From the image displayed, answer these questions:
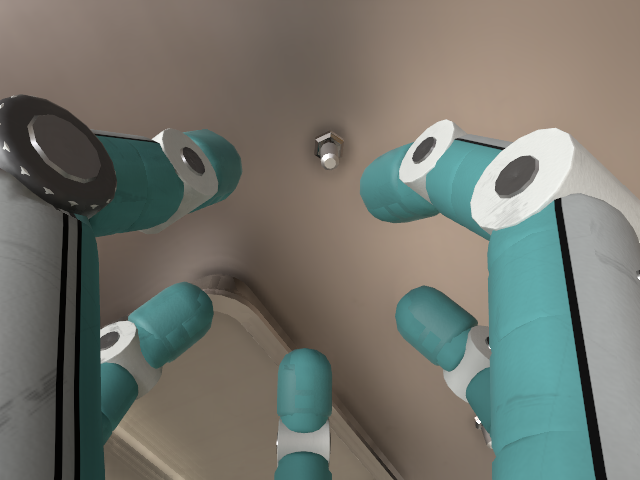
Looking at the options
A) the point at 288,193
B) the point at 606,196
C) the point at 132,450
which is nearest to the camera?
the point at 606,196

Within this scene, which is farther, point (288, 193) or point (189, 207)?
point (288, 193)

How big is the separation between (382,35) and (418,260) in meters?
0.12

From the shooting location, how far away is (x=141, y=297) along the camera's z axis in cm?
27.2

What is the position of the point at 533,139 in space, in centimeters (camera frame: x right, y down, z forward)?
(3.2, -1.5, 7.1)

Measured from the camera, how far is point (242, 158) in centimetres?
22.8

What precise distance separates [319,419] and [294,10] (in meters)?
0.16

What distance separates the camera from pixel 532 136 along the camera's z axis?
0.236 feet

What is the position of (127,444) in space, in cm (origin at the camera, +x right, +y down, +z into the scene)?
(-13.3, 14.1, 33.2)

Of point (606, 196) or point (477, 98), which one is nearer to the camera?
point (606, 196)

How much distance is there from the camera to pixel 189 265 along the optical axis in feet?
0.85

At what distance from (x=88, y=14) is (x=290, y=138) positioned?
0.10 metres

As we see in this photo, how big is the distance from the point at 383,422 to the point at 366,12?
0.26 metres

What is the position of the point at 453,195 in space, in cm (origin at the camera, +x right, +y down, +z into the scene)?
(2.4, -0.8, 8.6)

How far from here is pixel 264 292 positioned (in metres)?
0.27

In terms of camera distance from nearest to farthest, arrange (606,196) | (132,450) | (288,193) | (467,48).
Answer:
(606,196) → (467,48) → (288,193) → (132,450)

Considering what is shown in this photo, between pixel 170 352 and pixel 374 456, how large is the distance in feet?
0.64

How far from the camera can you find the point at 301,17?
19.6 centimetres

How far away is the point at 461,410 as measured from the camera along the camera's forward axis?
32.7 cm

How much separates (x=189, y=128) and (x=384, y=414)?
0.23 meters

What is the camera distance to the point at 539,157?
6.8cm

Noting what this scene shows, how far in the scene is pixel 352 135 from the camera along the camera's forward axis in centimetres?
22.2
